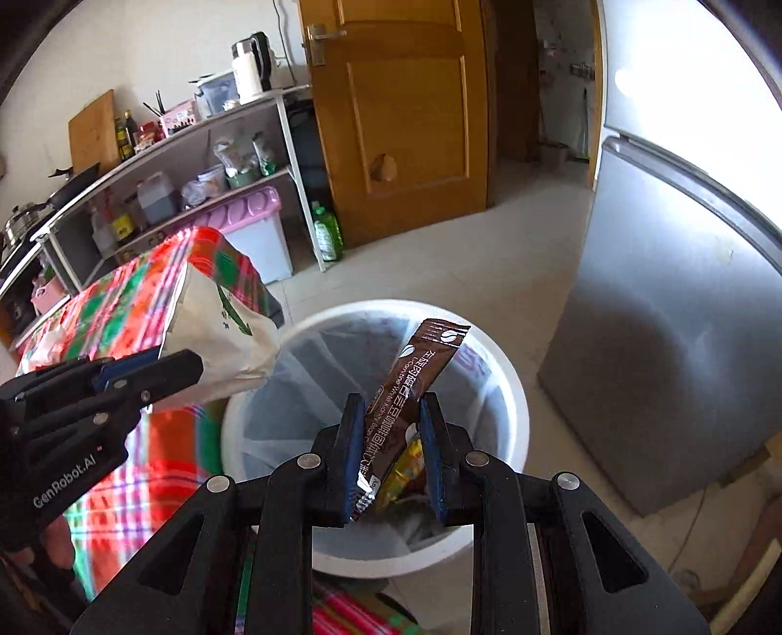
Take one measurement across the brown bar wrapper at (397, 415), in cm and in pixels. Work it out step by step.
True size ≈ 1.9 cm
Edge pixels: (372, 402), (412, 423)
Apparent size = √((412 − 372)² + (423 − 402)²) = 45 px
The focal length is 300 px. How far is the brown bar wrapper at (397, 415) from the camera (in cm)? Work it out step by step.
Depth = focal length × true size ÷ apparent size = 300 × 1.9 ÷ 45 = 12.7 cm
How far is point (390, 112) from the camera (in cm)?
94.7
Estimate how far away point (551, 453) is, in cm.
59.2
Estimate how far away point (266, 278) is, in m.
1.14
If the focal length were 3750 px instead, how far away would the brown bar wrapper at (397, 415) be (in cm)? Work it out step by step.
Depth = focal length × true size ÷ apparent size = 3750 × 1.9 ÷ 45 = 158.3 cm
